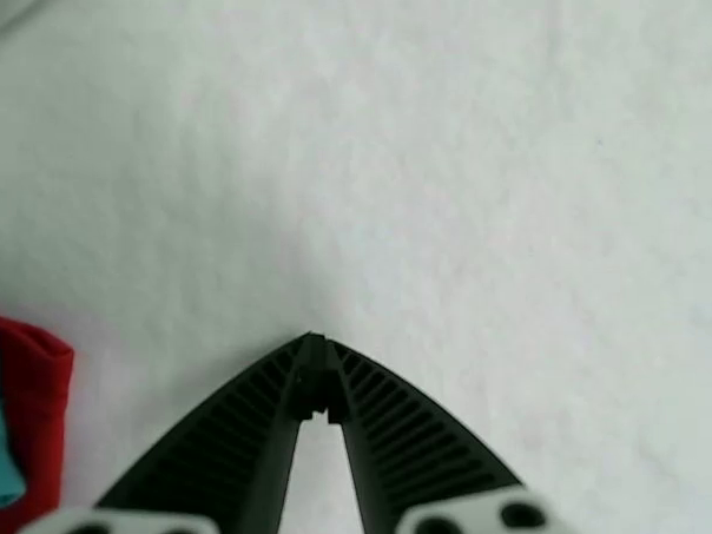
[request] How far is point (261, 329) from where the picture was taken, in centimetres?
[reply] 14.4 cm
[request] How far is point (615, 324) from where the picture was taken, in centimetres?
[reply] 13.7 cm
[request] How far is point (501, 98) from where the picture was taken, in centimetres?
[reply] 12.8 cm
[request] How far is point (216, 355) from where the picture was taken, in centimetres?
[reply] 14.5 cm
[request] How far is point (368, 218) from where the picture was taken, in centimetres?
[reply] 13.8 cm
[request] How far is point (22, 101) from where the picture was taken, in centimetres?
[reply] 13.7 cm
